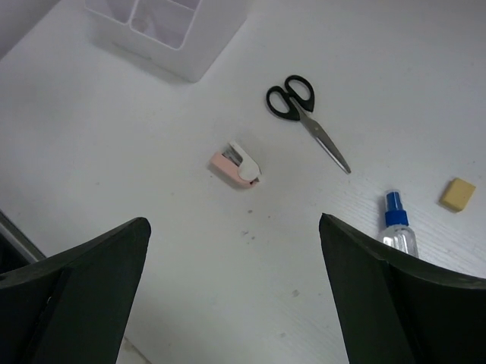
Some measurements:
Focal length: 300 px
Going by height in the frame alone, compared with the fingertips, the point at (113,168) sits higher.
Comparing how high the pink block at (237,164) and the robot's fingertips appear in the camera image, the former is higher.
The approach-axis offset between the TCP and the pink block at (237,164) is 7 inches.
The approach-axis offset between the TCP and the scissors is 10 inches.
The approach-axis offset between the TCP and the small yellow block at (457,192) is 5 inches.
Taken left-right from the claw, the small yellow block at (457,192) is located 10 inches right.
